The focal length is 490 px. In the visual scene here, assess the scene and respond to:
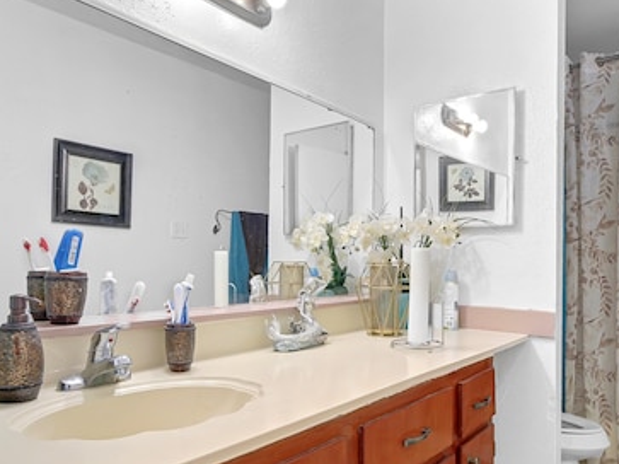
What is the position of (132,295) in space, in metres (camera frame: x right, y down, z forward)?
(-0.44, 0.16, 1.24)

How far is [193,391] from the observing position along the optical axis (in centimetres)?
108

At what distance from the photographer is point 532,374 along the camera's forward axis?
1.73 meters

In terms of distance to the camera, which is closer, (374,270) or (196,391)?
(196,391)

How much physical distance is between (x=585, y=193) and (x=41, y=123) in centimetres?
250

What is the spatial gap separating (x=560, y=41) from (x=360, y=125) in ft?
2.59

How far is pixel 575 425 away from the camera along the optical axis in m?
2.11

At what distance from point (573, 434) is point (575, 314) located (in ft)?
2.35

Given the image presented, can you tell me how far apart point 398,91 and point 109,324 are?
1.58m

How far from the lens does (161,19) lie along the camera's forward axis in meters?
1.37

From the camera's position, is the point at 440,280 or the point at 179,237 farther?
the point at 440,280

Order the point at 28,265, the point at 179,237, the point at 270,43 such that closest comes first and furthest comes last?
the point at 28,265 < the point at 179,237 < the point at 270,43

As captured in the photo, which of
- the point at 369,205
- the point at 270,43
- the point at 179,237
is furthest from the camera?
the point at 369,205

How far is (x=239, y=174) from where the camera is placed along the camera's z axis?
5.02ft

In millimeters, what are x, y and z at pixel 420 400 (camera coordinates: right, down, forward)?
(260, 394, 1119)

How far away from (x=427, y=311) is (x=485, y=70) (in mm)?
1021

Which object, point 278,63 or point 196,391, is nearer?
point 196,391

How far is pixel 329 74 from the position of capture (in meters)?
1.93

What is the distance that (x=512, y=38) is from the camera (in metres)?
1.86

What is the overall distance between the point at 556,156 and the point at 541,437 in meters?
1.01

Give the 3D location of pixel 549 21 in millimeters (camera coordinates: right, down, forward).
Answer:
(862, -749, 1769)

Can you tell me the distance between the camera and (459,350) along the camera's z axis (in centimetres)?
141

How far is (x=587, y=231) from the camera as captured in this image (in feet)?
8.32
